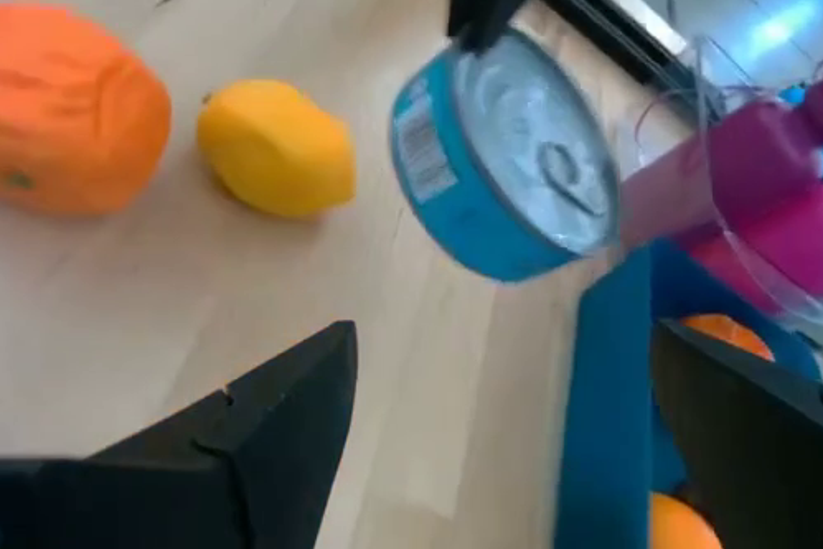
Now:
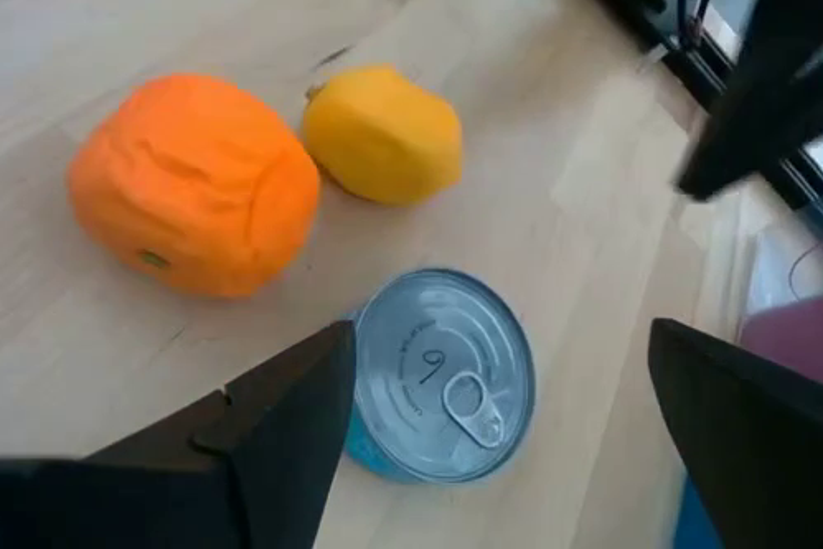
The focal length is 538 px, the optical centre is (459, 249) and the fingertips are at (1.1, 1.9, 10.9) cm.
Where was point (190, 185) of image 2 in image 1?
[30, 94]
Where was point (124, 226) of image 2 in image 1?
out of view
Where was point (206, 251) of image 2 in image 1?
[62, 152]
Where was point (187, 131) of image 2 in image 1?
[15, 47]
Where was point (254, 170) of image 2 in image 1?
[91, 76]
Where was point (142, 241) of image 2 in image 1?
out of view
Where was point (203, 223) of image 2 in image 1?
[51, 127]
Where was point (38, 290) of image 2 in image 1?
out of view
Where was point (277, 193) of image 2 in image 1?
[120, 96]
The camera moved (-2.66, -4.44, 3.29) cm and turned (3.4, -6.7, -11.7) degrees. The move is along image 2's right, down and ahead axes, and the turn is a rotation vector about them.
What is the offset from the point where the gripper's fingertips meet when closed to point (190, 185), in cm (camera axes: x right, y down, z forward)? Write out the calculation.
In image 1: (30, 94)
Lens distortion: small
With the camera's turn undone = (30, 94) rotated by (-3.4, 6.7, 11.7) degrees = (163, 69)
Shift in y = 69 - 185 = -116 px
Pixels from centre = 69 - 249 = -180 px
Depth = (focal length * move down - pixels from centre * move ahead) / shift = (538 * (-4.44) - (-180) * 3.29) / (-116) = (-2388.72 - (-592.2)) / (-116) = -1796.52 / (-116) = 15.5 cm
Right of the camera = (x - centre x) * depth / focal length = (190 - 459) * 15.5 / 538 = -7.8 cm
Down from the camera = (y - centre y) * depth / focal length = (185 - 249) * 15.5 / 538 = -1.8 cm
From the fingertips = (right, down, depth) - fingertips = (-7.8, -1.8, 15.5) - (1.1, 1.9, 10.9) = (-8.9, -3.7, 4.6) cm
Between the fingers? no
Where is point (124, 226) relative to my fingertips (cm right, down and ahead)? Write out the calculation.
In image 1: out of view, so can't triangulate
Depth by eye ≈ 15.3 cm
Right of the camera = (x - centre x) * depth / focal length = (124 - 459) * 15.3 / 538 = -9.5 cm
Down from the camera = (y - centre y) * depth / focal length = (226 - 249) * 15.3 / 538 = -0.7 cm
From the fingertips = (right, down, depth) - fingertips = (-9.5, -0.7, 15.3) - (1.1, 1.9, 10.9) = (-10.6, -2.6, 4.4) cm
Between the fingers? no
